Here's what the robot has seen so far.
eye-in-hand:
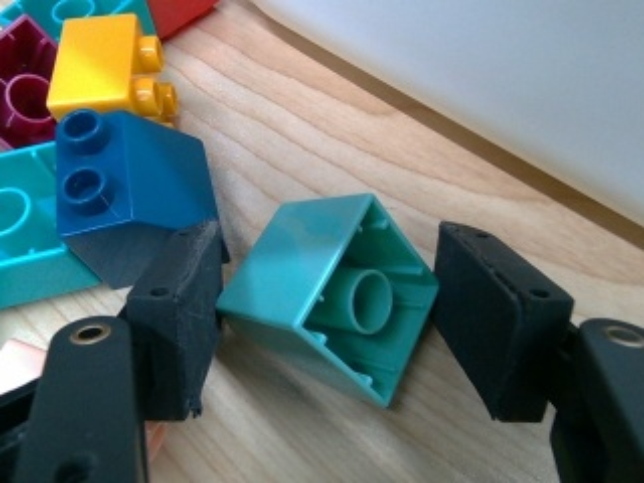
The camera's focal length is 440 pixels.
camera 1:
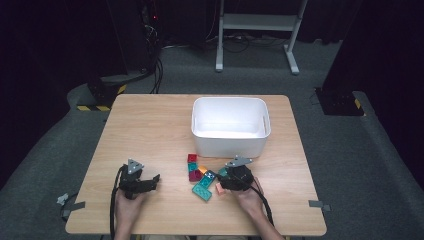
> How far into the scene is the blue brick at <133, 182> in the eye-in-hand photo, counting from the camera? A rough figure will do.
9 centimeters
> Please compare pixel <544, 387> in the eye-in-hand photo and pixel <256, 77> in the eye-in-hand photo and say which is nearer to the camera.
pixel <544, 387> in the eye-in-hand photo
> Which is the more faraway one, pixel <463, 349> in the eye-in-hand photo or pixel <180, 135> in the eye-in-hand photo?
pixel <180, 135> in the eye-in-hand photo
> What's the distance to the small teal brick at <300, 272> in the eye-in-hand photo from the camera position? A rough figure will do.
8 centimeters
